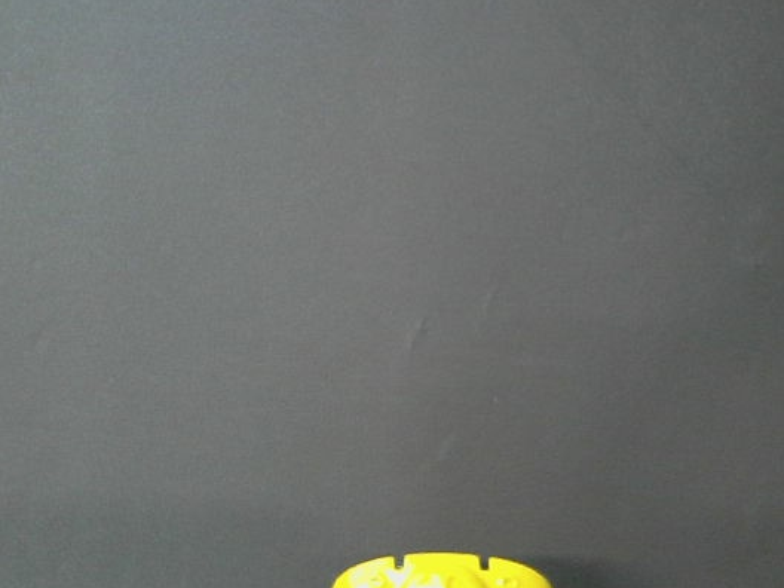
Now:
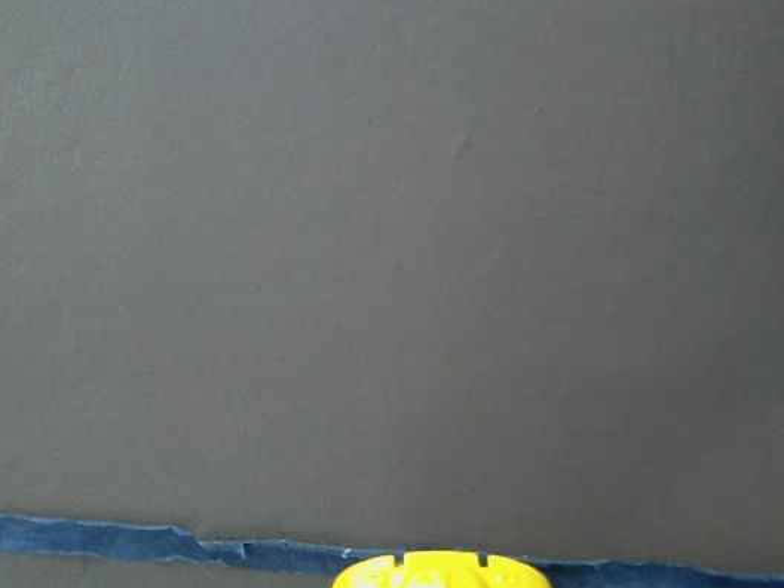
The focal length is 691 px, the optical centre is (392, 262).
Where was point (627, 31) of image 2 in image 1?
[576, 218]
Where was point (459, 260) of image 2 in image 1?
[416, 445]
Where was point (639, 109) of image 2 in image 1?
[588, 294]
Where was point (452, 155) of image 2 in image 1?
[407, 341]
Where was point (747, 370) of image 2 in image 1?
[694, 549]
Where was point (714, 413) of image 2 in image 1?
out of view
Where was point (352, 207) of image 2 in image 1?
[311, 393]
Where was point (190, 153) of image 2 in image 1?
[152, 342]
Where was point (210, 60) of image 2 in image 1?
[170, 248]
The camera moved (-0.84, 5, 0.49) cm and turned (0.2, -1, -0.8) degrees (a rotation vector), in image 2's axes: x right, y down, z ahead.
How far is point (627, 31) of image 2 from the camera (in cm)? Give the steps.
Same point in image 1: (576, 218)
Lens distortion: small
Without the rotation = (576, 218) rotated by (-0.2, 1, 0.8) degrees = (590, 223)
Shift in y = 223 - 31 = 192 px
Pixels from centre = 223 - 262 = -39 px
Depth = (focal length · move down - pixels from centre · move ahead) / shift = (691 · 5 - (-39) · 0.49) / 192 = (3455 - (-19.11)) / 192 = 3474.11 / 192 = 18.1 cm
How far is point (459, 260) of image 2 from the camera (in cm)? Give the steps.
Same point in image 1: (416, 445)
Lens distortion: small
Without the rotation = (416, 445) rotated by (-0.2, 1, 0.8) degrees = (426, 448)
Shift in y = 448 - 260 = 188 px
Pixels from centre = 448 - 262 = 186 px
Depth = (focal length · move down - pixels from centre · move ahead) / shift = (691 · 5 - 186 · 0.49) / 188 = (3455 - 91.14) / 188 = 3363.86 / 188 = 17.9 cm
